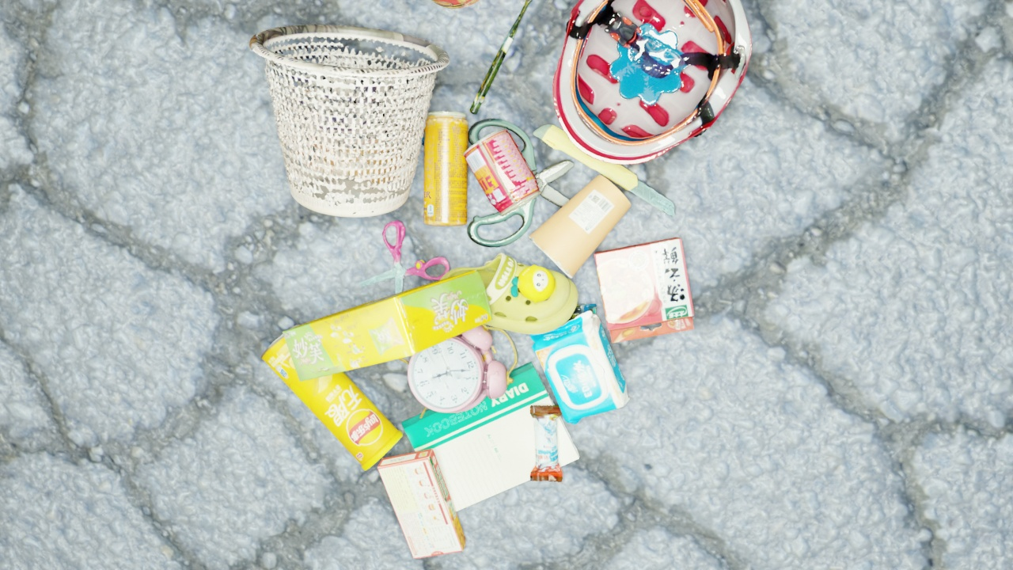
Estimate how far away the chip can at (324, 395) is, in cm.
99.9
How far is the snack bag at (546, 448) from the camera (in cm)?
98.1
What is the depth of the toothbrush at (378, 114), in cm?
97.7
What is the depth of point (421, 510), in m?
0.991
